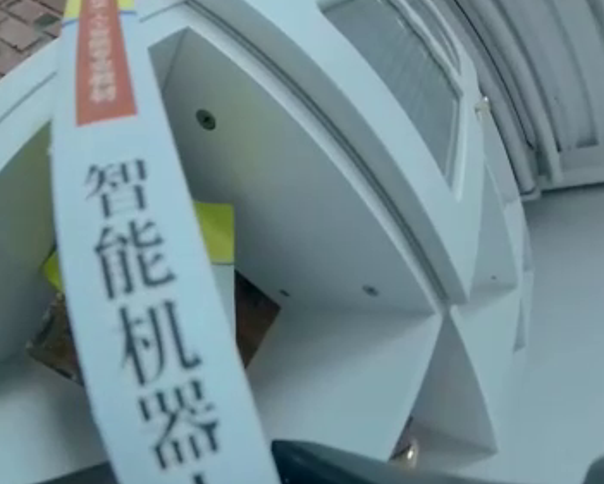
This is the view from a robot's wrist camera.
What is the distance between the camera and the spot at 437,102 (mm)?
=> Roughly 292 mm.
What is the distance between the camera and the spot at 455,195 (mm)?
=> Roughly 232 mm.
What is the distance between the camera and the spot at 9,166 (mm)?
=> Roughly 56 mm.
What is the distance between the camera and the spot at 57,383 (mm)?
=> Roughly 159 mm.
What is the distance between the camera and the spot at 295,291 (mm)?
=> Roughly 311 mm.
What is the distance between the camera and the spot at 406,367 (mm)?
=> Roughly 193 mm.
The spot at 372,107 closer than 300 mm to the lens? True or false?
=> True.
